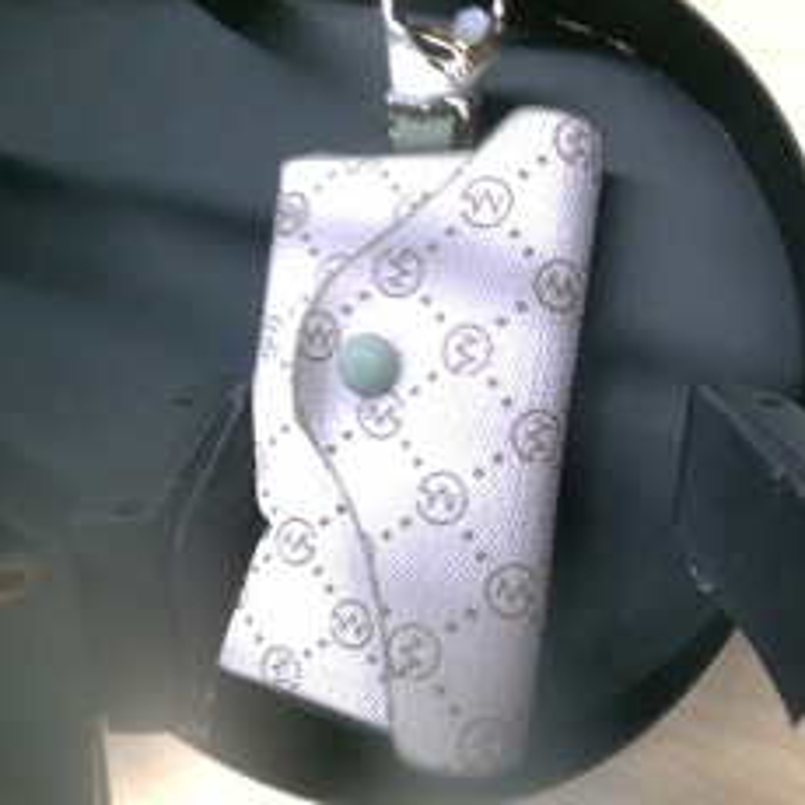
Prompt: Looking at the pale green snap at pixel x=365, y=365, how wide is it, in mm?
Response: 11 mm wide.

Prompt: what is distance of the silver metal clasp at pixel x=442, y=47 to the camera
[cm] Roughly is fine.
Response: Estimated at 14 cm.

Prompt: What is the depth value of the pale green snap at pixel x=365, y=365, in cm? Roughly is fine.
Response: That's 13 cm.

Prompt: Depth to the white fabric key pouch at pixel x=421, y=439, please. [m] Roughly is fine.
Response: I'd say 0.13 m.

